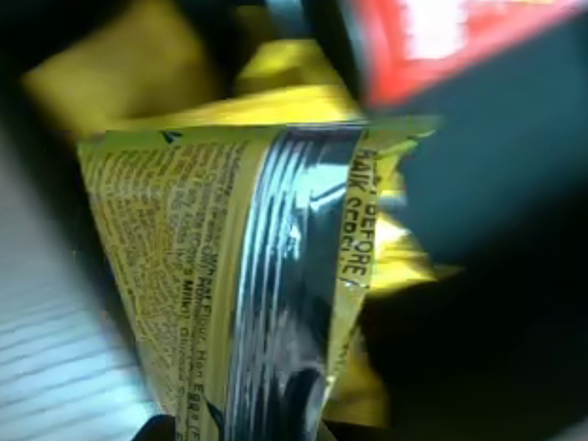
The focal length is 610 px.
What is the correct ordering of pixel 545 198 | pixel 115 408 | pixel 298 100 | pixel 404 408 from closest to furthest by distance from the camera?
pixel 298 100 → pixel 404 408 → pixel 115 408 → pixel 545 198

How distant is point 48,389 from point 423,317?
5.80 inches

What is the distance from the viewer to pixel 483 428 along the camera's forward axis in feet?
0.592

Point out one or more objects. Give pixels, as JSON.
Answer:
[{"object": "yellow packet", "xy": [189, 247]}]

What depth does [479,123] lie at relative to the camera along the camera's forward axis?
240 millimetres

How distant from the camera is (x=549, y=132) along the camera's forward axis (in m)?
0.248

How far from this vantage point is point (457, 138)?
0.239m

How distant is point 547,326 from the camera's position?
0.700 feet

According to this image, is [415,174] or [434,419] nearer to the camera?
[434,419]

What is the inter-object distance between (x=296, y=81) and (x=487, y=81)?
94 mm

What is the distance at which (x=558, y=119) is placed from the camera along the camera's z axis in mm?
248

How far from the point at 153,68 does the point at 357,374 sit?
0.127m

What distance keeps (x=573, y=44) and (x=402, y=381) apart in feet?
0.468

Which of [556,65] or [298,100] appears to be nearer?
[298,100]

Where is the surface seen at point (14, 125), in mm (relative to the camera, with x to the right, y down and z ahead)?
(-95, -33, 200)

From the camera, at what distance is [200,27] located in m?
0.204

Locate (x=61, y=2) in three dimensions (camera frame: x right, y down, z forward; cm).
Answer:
(-7.7, -7.2, 19.6)

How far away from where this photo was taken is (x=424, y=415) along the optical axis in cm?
19.7
